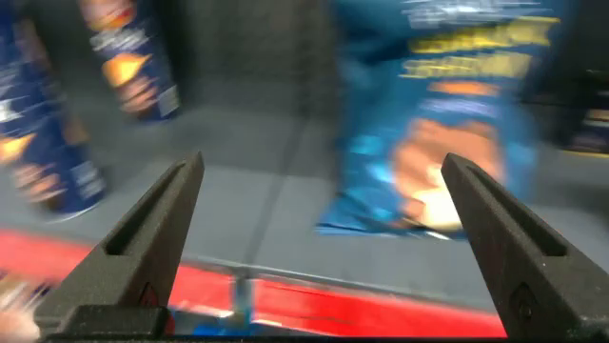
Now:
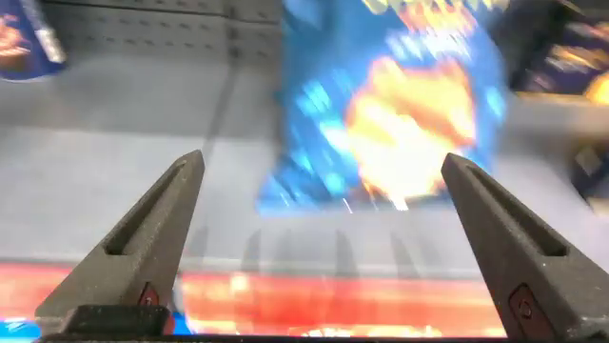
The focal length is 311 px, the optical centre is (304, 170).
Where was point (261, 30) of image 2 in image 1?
[327, 92]
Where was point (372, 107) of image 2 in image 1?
[412, 152]
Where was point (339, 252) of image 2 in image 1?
[382, 275]
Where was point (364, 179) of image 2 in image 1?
[407, 214]
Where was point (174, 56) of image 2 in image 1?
[256, 111]
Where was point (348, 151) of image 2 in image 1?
[393, 189]
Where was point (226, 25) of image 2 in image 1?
[299, 90]
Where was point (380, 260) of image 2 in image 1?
[418, 286]
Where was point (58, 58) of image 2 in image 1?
[174, 111]
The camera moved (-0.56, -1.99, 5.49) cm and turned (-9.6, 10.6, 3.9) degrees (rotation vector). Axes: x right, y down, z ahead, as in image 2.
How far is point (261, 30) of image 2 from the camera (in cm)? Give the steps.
Match in image 1: (327, 92)
Lens distortion: small
Corrected for the turn = (327, 92) rotated by (9.6, -10.6, -3.9) degrees = (261, 33)
Disparity in y = 33 - 30 = 3 px, too small to triangulate
Depth: about 38.2 cm
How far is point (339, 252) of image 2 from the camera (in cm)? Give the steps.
Match in image 1: (382, 275)
Lens distortion: small
Corrected for the turn = (382, 275) rotated by (9.6, -10.6, -3.9) degrees = (326, 214)
Disparity in y = 214 - 252 = -38 px
Pixels from centre = 214 - 170 = 44 px
Depth = (focal length * move down - pixels from centre * move ahead) / disparity = (311 * (-1.99) - 44 * 5.49) / (-38) = (-618.89 - 241.56) / (-38) = -860.45 / (-38) = 22.6 cm
